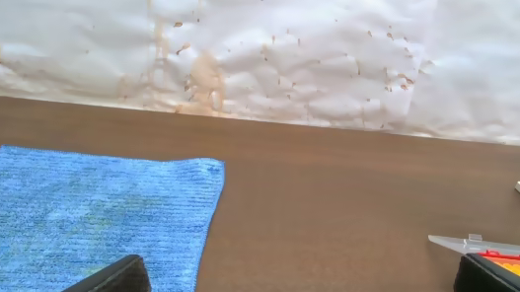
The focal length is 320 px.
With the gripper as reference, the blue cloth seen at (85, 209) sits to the left.
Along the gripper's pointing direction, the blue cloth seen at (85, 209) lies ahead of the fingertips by 0.199 meters.
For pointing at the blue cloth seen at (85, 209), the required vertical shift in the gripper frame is down.
